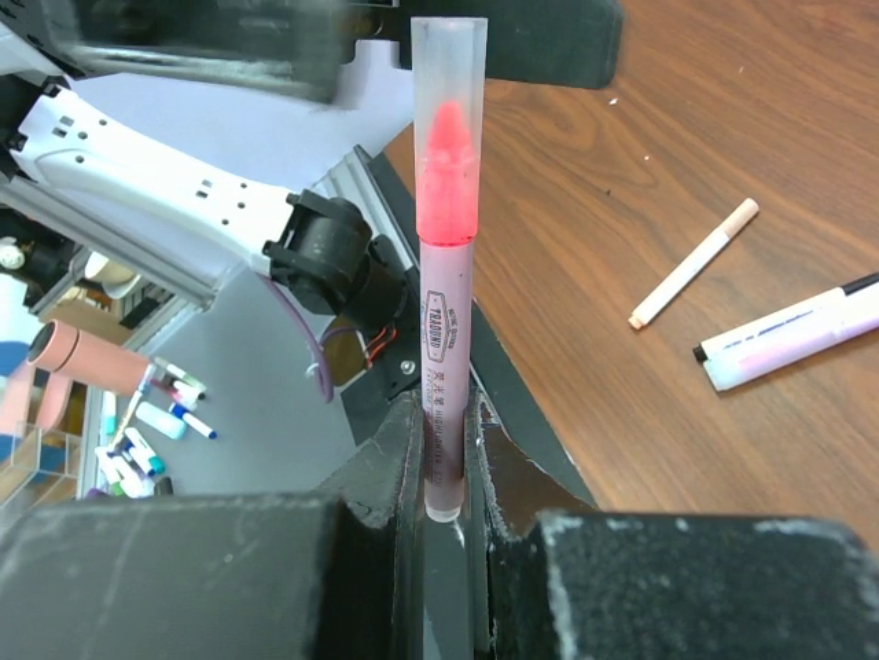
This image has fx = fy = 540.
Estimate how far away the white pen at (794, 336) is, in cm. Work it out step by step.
Actual size ≈ 2.2 cm
Opposite edges: (789, 323), (804, 357)
Size in pixels = sqrt((804 - 789)^2 + (357 - 323)^2) = 37 px
Distance from the camera = focal length * actual size / size in pixels = 540 * 2.2 / 37 = 32.1 cm
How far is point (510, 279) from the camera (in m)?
0.49
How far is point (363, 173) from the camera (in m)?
0.69
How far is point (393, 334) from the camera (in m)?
0.52
